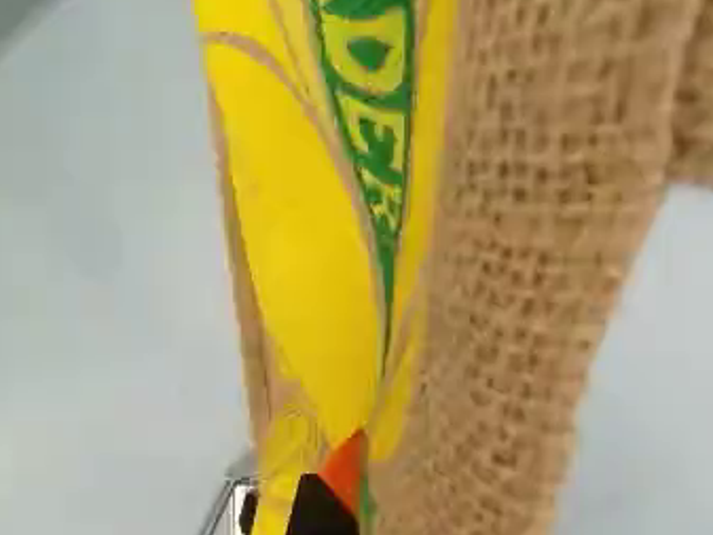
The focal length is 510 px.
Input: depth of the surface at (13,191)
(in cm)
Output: 97.7 cm.
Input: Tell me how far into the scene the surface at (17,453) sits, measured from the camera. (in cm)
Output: 105.7 cm.
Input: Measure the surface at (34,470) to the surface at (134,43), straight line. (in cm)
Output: 88.3 cm.
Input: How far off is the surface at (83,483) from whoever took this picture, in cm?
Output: 106.4 cm.
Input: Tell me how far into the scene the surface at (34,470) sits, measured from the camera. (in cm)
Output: 106.2 cm.
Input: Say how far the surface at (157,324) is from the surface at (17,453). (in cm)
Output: 45.3 cm.
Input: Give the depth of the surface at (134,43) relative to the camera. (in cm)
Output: 93.2 cm.
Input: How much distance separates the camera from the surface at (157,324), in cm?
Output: 100.4 cm.
